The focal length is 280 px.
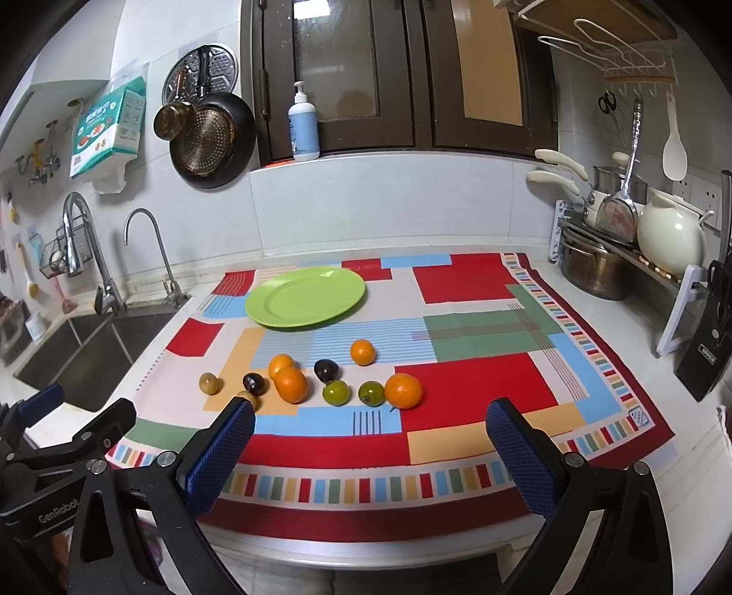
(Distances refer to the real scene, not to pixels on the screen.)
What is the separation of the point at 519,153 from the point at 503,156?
0.065m

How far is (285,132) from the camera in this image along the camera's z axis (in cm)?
52.7

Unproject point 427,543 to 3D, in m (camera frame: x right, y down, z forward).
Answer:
(0.045, 0.177, 0.162)

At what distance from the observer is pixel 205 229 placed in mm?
577

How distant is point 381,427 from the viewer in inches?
10.63

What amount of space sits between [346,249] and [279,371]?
0.375m

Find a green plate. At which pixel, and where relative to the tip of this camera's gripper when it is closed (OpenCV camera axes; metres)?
(305, 297), offset (-0.119, -0.069, 0.379)

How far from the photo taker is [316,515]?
0.620 feet

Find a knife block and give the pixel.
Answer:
(707, 339)

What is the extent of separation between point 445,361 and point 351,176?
0.417 meters

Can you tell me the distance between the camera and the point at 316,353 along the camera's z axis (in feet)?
1.242

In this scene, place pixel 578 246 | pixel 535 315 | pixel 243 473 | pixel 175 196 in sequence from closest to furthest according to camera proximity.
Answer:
pixel 243 473, pixel 535 315, pixel 578 246, pixel 175 196

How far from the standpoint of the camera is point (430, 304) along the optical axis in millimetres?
468

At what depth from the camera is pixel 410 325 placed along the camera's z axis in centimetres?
41.9

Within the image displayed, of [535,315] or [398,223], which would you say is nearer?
[535,315]

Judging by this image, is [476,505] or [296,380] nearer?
[476,505]

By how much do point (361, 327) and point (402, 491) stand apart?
25.8 centimetres

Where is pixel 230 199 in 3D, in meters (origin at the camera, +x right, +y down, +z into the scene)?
(-0.317, -0.262, 0.544)

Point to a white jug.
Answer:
(670,235)

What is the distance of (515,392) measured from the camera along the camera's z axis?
290 millimetres
